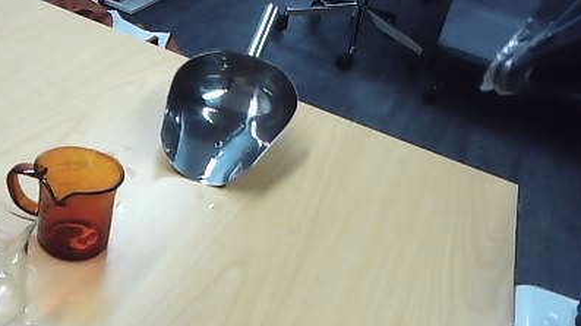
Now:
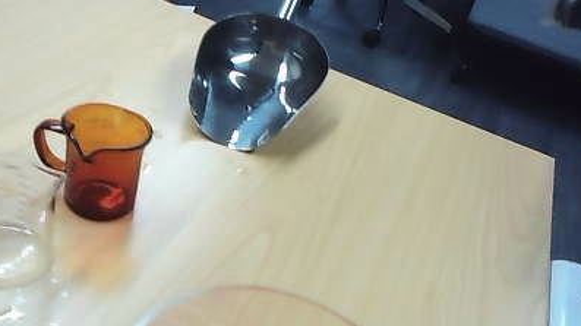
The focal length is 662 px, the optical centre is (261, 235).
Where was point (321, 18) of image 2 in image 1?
[295, 42]
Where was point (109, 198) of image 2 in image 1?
[82, 238]
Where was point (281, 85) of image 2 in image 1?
[252, 119]
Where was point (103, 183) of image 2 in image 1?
[76, 224]
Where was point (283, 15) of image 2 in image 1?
[252, 52]
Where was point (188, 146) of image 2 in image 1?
[161, 182]
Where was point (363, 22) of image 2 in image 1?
[336, 46]
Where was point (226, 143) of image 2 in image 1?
[198, 179]
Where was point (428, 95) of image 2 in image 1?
[400, 117]
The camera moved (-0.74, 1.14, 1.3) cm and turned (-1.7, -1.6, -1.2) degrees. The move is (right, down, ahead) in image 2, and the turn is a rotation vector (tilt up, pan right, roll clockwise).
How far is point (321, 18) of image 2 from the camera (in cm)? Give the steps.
Same point in image 1: (295, 42)
Lens distortion: small
Without the rotation = (295, 42) rotated by (1.7, 1.6, 1.2) degrees = (318, 21)
Disparity in x = 318 − 321 = -3 px, too small to triangulate
Depth by eye ≈ 288.0 cm
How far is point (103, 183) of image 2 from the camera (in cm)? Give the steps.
Same point in image 1: (76, 224)
Lens distortion: small
Without the rotation = (76, 224) rotated by (1.7, 1.6, 1.2) degrees = (96, 201)
Disparity in y = 201 − 183 = 18 px
Pixels from centre = 201 − 235 = -34 px
Depth = (focal length × move down − pixels from centre × move ahead) ÷ disparity = (662 × 1.14 − (-34) × 1.3) ÷ 18 = (754.68 − (-44.2)) ÷ 18 = 798.88 ÷ 18 = 44.4 cm
